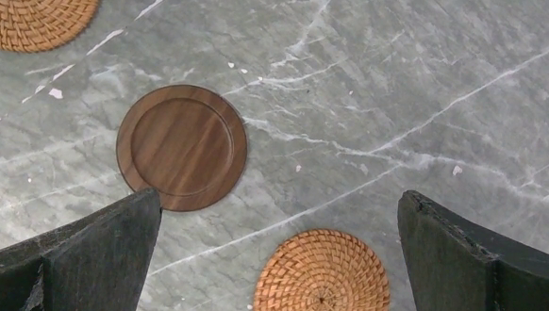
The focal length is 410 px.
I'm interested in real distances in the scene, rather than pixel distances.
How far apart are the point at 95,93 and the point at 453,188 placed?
0.954 feet

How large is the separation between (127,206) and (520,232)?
0.353m

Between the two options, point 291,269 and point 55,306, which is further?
point 291,269

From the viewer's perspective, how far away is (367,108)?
0.330m

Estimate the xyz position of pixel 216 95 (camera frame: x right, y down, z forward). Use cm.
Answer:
(-4.2, -4.4, 30.0)

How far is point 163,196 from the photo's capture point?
0.945 ft

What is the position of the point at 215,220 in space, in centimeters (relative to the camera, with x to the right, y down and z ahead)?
(-4.2, 4.7, 30.0)

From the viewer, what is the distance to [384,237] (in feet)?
1.072

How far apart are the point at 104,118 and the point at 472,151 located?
0.298 meters

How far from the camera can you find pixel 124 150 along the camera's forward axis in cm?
28.5

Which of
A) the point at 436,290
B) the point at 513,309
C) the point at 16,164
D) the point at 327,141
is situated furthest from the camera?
the point at 327,141

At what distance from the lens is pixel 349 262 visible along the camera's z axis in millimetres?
313

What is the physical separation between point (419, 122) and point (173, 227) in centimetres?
21.4

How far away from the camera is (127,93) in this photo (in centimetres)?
29.3

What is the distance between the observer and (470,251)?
86mm

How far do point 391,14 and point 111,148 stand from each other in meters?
0.247

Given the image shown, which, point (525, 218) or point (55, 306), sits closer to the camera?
point (55, 306)

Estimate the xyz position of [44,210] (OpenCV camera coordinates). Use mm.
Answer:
(-152, 36, 278)

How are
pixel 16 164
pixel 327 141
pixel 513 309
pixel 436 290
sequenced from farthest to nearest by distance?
1. pixel 327 141
2. pixel 16 164
3. pixel 436 290
4. pixel 513 309

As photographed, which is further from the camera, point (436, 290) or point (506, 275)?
point (436, 290)

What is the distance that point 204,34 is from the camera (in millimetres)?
307

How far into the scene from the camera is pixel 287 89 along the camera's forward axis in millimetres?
318

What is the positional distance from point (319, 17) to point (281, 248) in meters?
0.184
